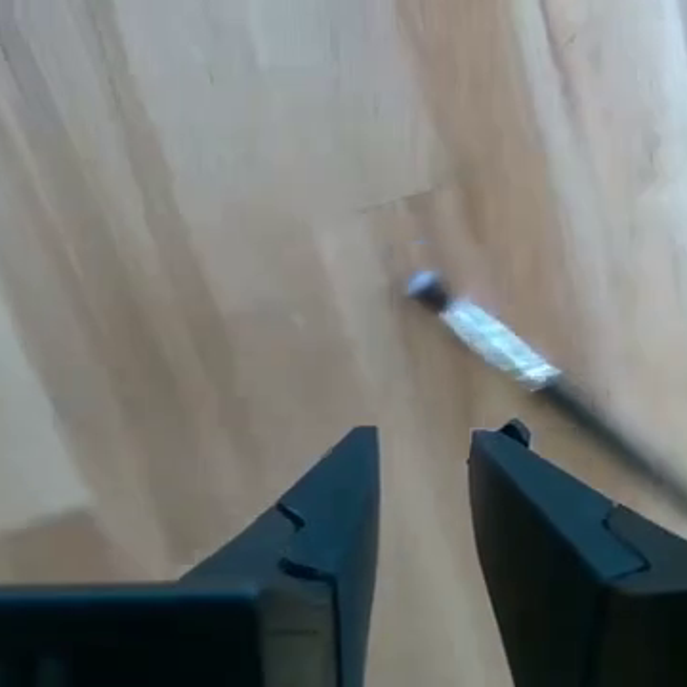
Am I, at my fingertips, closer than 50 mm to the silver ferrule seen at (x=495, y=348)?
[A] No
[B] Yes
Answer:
A
